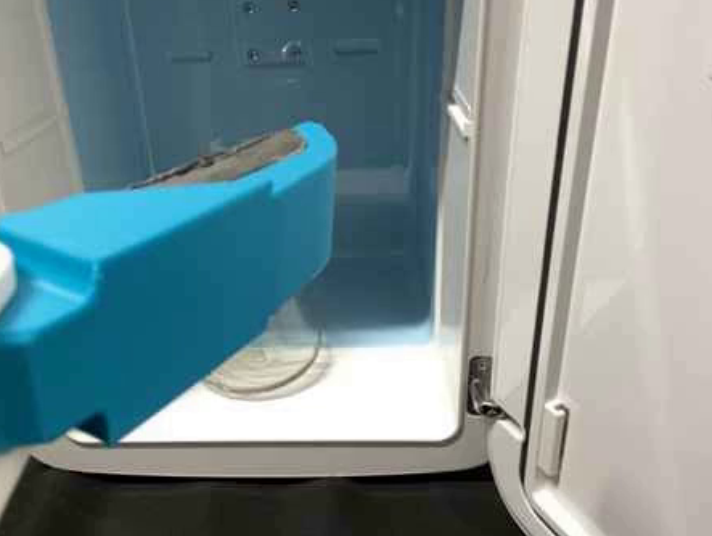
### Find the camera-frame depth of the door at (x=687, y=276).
Approximately 0.232 meters

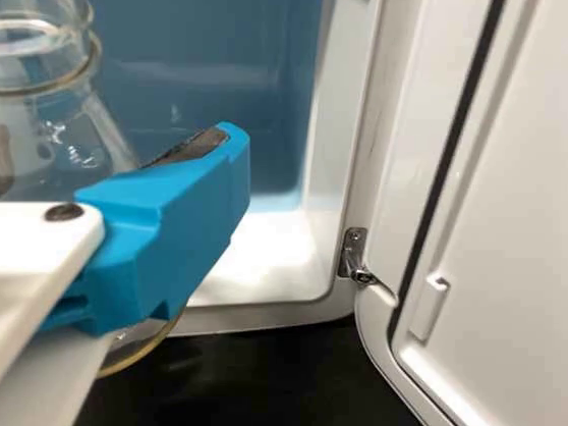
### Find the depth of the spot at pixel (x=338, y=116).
Approximately 0.222 meters

